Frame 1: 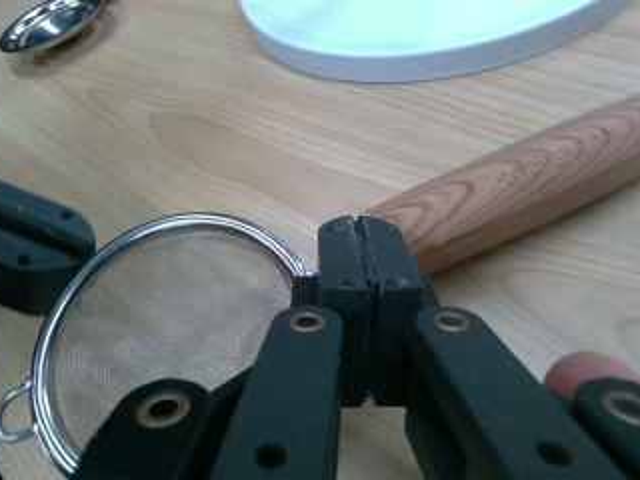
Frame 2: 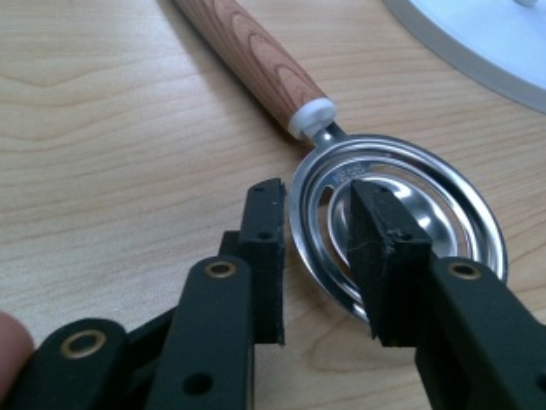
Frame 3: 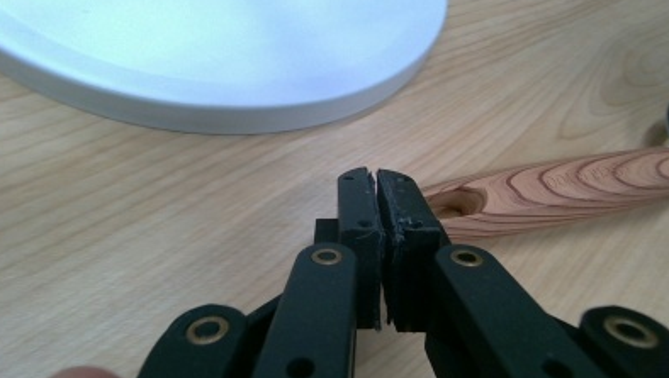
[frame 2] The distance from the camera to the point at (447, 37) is 0.201 m.
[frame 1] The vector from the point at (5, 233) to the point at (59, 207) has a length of 0.015 m.
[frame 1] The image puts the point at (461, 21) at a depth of 0.171 m.
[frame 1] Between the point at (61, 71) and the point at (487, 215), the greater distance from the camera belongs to the point at (61, 71).
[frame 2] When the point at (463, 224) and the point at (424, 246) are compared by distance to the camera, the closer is the point at (424, 246).
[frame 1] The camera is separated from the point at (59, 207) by 0.125 m.
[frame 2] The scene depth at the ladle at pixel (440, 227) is 0.133 m.
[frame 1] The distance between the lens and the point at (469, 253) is 0.115 m.
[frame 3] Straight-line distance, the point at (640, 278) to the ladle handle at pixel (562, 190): 0.049 m.
